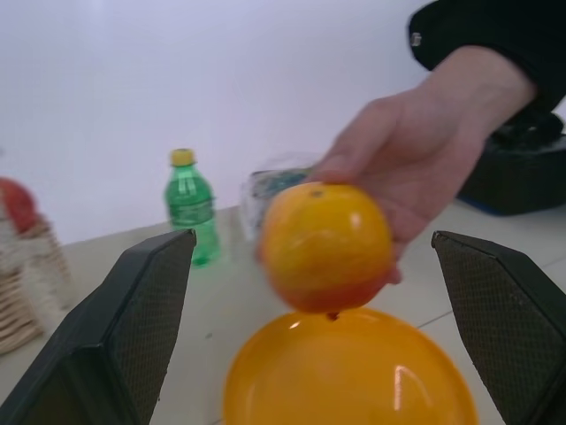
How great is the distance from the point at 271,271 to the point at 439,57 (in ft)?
0.633

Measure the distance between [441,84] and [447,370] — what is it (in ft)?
0.789

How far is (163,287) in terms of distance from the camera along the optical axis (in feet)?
0.253

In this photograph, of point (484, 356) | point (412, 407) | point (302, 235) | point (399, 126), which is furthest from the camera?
point (412, 407)

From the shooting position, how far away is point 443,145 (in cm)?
21.5

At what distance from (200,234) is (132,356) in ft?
1.511

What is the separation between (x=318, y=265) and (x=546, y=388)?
0.081 metres

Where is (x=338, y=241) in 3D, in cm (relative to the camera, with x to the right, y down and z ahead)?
(2.2, 1.0, 13.8)

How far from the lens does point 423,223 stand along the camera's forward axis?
236mm

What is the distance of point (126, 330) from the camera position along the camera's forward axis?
0.061 m

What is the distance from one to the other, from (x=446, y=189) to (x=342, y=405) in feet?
0.659

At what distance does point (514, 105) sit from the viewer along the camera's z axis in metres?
0.207

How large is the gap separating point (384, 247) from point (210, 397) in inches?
9.65

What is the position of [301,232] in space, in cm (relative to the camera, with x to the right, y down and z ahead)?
(0.7, 0.7, 13.9)

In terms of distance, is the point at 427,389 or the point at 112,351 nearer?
the point at 112,351

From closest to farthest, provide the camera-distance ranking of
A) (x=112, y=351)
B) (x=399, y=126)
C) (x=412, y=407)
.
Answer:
(x=112, y=351) → (x=399, y=126) → (x=412, y=407)

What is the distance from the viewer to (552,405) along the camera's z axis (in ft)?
0.213

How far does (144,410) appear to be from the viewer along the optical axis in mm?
68

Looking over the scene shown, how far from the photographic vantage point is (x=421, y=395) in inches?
11.82

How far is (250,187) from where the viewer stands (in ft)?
2.020

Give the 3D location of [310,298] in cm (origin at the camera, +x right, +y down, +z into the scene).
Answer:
(1.2, 3.4, 14.3)

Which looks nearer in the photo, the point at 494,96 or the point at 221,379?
the point at 494,96

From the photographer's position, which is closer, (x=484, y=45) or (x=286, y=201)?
(x=286, y=201)
